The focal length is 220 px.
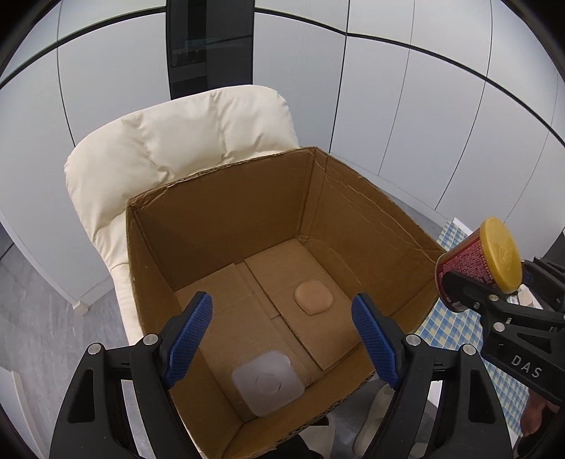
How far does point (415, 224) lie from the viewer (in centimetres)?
22.8

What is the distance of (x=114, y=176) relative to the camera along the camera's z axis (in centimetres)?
27.8

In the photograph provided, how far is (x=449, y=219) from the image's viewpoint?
110.7 cm

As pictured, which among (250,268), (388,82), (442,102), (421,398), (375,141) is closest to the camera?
(421,398)

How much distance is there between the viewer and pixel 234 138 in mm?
431

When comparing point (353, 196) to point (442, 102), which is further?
point (442, 102)

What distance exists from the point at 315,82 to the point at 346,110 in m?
0.353

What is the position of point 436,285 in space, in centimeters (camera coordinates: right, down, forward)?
(12.3, 3.7, 13.5)

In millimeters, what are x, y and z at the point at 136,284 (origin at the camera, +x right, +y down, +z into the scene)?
(-119, 38, 147)

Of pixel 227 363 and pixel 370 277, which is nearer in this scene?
pixel 227 363

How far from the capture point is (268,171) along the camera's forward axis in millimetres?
309

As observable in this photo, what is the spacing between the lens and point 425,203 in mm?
1197

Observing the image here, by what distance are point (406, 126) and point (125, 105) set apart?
140.4 centimetres

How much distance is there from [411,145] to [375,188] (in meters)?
1.169

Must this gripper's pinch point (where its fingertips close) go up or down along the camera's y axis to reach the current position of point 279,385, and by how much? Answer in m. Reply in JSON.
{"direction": "down", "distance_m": 0.185}

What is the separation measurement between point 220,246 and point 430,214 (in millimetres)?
1410

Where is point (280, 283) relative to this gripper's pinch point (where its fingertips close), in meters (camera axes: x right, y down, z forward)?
(0.000, 0.049, 0.268)

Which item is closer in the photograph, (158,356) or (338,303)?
(158,356)

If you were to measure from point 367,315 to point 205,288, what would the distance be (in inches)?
13.29

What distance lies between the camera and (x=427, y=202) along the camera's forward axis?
1184 millimetres

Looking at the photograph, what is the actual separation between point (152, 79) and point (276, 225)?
0.650 m

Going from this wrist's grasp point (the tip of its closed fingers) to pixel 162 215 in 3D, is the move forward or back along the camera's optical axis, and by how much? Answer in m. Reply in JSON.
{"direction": "forward", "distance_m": 0.120}

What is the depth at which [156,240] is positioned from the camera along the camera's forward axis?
0.267 meters

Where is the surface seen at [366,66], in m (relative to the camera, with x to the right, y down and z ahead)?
(0.532, -1.072, 0.951)

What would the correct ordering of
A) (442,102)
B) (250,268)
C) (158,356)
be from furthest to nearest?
1. (442,102)
2. (250,268)
3. (158,356)

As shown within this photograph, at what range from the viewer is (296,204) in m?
0.403

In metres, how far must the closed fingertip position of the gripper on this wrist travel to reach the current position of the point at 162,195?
0.198
